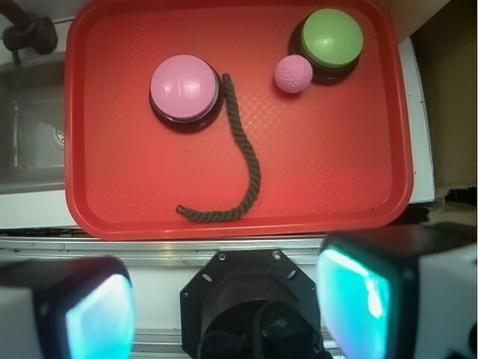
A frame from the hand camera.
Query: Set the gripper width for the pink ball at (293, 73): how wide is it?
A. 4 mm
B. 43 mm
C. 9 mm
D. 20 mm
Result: B
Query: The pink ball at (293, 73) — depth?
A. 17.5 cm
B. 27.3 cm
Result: B
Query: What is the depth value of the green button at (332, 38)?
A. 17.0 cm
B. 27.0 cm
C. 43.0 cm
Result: B
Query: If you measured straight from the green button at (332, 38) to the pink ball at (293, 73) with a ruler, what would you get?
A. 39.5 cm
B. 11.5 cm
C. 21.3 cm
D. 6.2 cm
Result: D
